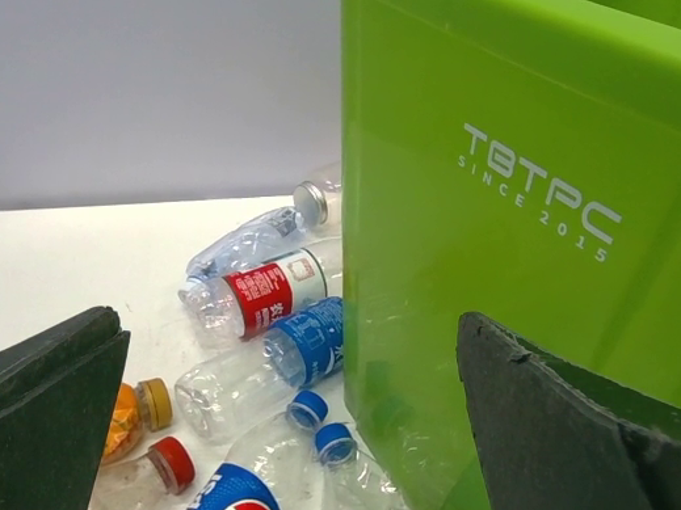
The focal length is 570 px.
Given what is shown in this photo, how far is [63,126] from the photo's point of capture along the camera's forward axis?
2.126 feet

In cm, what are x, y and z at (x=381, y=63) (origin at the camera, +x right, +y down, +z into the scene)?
(1.8, -8.8, 26.3)

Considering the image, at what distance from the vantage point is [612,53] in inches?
6.03

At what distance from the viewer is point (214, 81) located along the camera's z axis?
2.119 feet

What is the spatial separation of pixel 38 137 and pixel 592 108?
0.65 m

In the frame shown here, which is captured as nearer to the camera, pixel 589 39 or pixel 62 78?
pixel 589 39

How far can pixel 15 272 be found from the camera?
0.62 meters

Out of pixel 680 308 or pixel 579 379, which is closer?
pixel 579 379

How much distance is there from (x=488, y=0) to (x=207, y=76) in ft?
1.69

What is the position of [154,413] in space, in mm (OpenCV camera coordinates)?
(-153, 130, 455)

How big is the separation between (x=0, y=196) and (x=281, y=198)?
0.36 metres

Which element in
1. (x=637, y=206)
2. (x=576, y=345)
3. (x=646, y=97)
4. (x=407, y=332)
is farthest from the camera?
(x=407, y=332)

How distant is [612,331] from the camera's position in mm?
204

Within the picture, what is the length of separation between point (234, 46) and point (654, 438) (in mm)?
629

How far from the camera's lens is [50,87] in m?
0.62

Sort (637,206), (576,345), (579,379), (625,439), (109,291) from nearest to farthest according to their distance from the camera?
(625,439)
(579,379)
(637,206)
(576,345)
(109,291)

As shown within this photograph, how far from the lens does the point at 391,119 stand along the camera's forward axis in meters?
0.27

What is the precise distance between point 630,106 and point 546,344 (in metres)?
0.11

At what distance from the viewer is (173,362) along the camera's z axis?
531 millimetres

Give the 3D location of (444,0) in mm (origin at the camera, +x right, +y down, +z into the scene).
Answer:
(36, -89, 199)

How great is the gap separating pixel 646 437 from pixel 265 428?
435mm

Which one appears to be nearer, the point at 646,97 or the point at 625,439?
the point at 625,439

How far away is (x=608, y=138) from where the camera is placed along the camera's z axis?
0.18 metres
